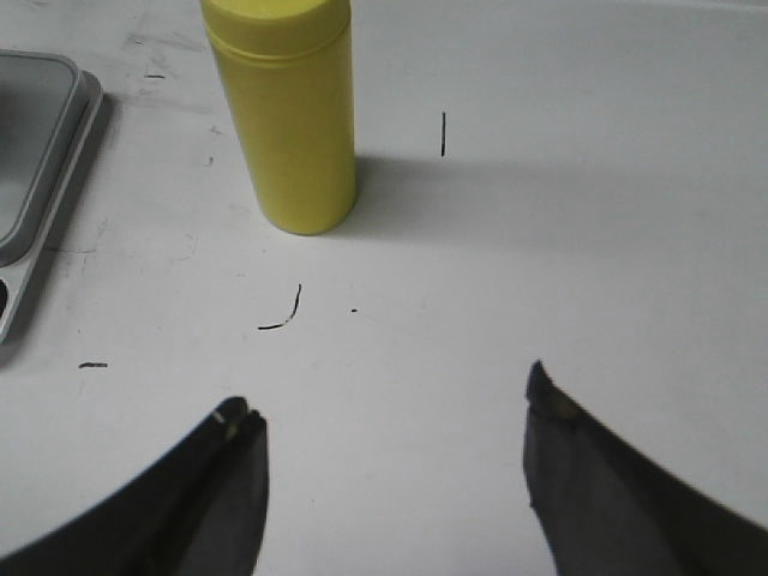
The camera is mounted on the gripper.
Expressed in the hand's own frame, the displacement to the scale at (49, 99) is 20.7 cm to the left, 4.3 cm up and 27.9 cm forward.
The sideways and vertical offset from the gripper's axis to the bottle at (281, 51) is 4.4 cm to the left and 7.1 cm up.
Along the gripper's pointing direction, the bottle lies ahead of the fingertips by 15.7 cm.
